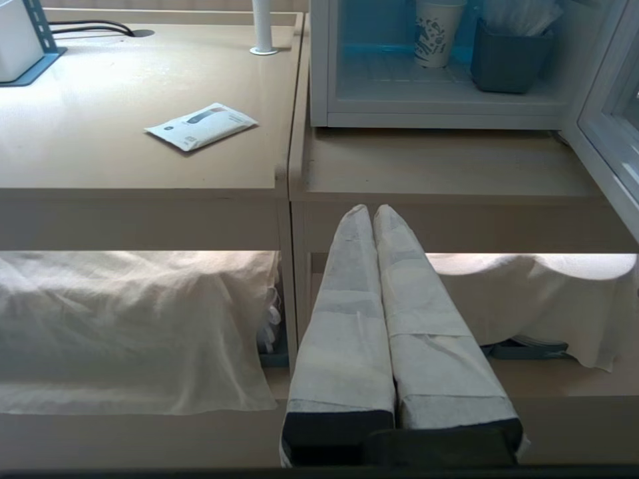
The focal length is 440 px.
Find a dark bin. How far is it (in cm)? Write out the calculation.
Pixel: (510, 57)
Edges: (473, 53), (543, 65)
Size in pixels = sqrt((543 - 473)^2 + (65 - 53)^2) = 71 px
Actual size ≈ 9.0 cm
Distance from the camera = focal length * actual size / size in pixels = 440 * 9.0 / 71 = 55.8 cm
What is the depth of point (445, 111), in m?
0.588
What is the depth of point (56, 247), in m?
0.557
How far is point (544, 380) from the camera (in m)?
0.895
